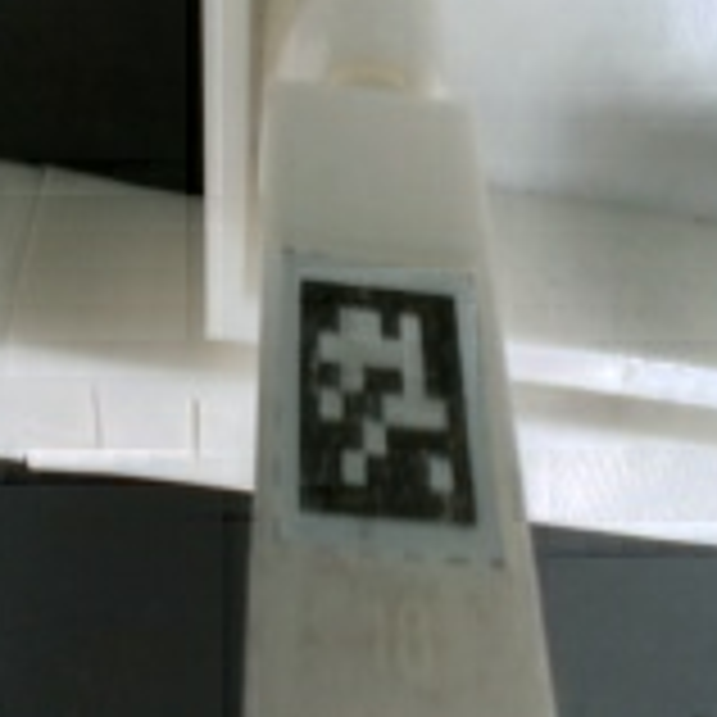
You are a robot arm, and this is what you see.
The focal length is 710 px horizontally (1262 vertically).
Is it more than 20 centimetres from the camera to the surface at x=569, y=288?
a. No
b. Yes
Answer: a. No
